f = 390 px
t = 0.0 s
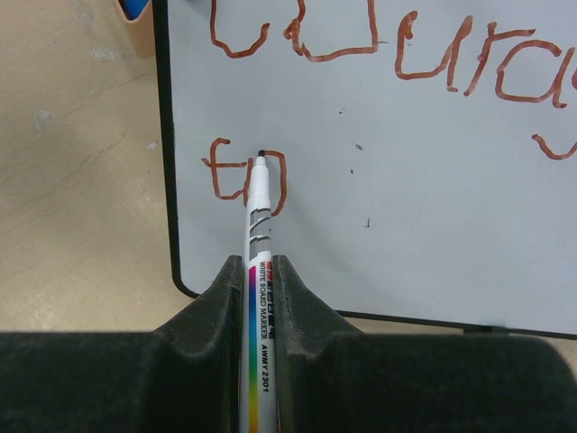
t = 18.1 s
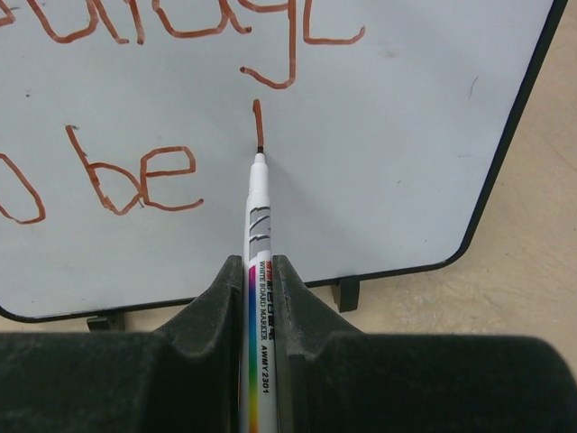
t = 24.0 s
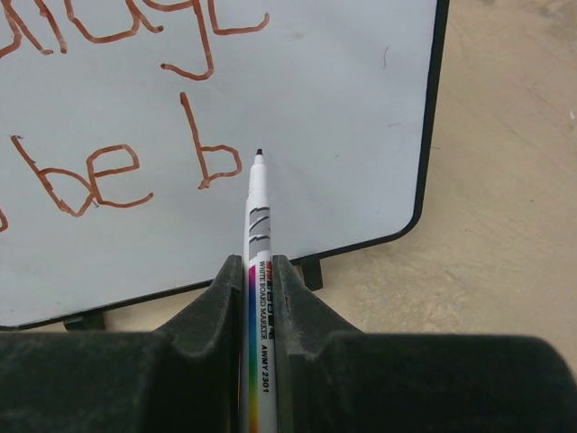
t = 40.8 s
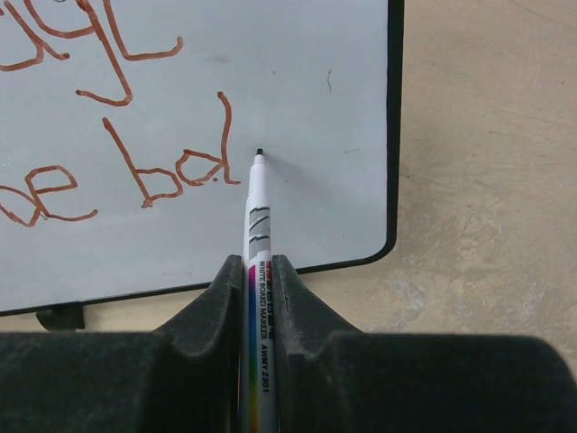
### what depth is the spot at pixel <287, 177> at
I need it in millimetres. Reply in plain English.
The camera's distance to the spot at pixel <287, 177> comes out to 207 millimeters.

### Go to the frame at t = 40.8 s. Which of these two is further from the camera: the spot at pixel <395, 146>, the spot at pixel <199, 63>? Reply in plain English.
Of the two, the spot at pixel <395, 146> and the spot at pixel <199, 63>, the farther is the spot at pixel <395, 146>.

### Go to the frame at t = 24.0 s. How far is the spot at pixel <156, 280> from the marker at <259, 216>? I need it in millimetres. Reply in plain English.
Measured point to point, the spot at pixel <156, 280> and the marker at <259, 216> are 127 millimeters apart.

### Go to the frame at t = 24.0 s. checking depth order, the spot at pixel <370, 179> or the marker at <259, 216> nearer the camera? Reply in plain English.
For the spot at pixel <370, 179> versus the marker at <259, 216>, closer to the camera is the marker at <259, 216>.

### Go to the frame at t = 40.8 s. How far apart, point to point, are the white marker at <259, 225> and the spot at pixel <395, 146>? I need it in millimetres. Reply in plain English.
The straight-line distance between the white marker at <259, 225> and the spot at pixel <395, 146> is 91 millimeters.

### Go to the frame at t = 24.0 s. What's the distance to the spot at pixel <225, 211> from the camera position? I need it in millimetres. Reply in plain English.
The distance between the lens and the spot at pixel <225, 211> is 221 millimeters.

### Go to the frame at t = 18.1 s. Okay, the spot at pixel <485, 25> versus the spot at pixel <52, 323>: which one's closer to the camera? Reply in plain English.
Of the spot at pixel <485, 25> and the spot at pixel <52, 323>, the camera is closer to the spot at pixel <485, 25>.

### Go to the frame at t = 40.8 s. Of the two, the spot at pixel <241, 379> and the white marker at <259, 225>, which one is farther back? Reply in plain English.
Seen from the camera, of the spot at pixel <241, 379> and the white marker at <259, 225> the further one is the white marker at <259, 225>.

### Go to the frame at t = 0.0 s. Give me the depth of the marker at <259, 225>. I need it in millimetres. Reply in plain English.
The image puts the marker at <259, 225> at a depth of 146 millimeters.

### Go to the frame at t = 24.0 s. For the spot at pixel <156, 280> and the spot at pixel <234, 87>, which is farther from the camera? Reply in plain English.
Of the spot at pixel <156, 280> and the spot at pixel <234, 87>, the one sitting further away is the spot at pixel <156, 280>.

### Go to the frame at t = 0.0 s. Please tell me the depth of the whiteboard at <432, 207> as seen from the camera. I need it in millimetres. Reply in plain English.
The distance from the camera to the whiteboard at <432, 207> is 206 millimeters.

